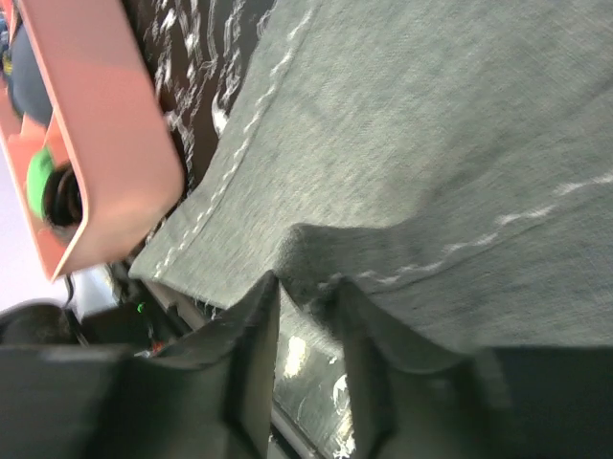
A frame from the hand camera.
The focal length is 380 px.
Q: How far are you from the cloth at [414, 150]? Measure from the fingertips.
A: The cloth at [414, 150] lies roughly 7.8 centimeters from the fingertips.
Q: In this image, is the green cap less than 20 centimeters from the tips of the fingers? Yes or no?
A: no
